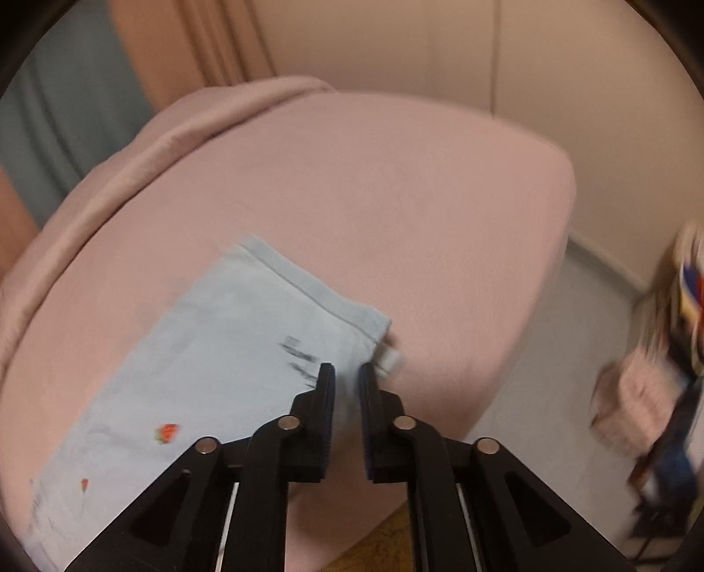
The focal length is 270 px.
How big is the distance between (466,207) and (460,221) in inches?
0.81

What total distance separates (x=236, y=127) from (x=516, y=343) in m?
0.677

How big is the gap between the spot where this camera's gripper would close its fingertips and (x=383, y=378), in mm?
19

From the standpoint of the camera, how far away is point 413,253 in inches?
7.33

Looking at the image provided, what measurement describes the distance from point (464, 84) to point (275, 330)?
84.1cm

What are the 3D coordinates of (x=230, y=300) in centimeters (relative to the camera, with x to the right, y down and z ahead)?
(-8.9, -0.2, 18.6)

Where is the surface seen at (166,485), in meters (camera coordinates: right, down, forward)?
(-0.048, 0.048, 0.046)

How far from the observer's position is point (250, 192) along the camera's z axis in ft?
0.924

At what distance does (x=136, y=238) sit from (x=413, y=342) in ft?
1.348

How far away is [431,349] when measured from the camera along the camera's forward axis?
0.145 meters

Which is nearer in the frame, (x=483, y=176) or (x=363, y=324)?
(x=363, y=324)

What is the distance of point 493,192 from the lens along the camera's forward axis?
213 mm

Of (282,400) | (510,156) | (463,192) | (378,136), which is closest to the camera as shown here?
(282,400)

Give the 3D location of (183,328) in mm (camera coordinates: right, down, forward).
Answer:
(-131, 20, 181)

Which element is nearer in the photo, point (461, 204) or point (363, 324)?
point (363, 324)

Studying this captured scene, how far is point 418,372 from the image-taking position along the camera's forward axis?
139 millimetres

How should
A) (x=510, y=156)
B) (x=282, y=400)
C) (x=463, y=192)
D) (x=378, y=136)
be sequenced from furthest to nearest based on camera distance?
(x=378, y=136) → (x=510, y=156) → (x=463, y=192) → (x=282, y=400)

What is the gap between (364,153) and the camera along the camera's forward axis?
0.928 ft

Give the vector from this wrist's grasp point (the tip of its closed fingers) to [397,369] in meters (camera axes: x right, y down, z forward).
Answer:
(0.023, 0.000, 0.013)

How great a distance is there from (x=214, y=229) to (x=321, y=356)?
0.194 m

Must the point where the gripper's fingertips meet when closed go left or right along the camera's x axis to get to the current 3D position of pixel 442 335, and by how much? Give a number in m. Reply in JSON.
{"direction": "right", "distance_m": 0.050}

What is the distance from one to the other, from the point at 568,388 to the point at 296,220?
0.836 metres

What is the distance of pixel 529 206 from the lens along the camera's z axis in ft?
0.651

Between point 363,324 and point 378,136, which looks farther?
point 378,136

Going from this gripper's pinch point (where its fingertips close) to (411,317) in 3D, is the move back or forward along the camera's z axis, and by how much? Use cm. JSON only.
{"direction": "forward", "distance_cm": 2.9}

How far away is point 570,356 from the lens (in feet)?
2.071

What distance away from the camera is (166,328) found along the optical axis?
0.602ft
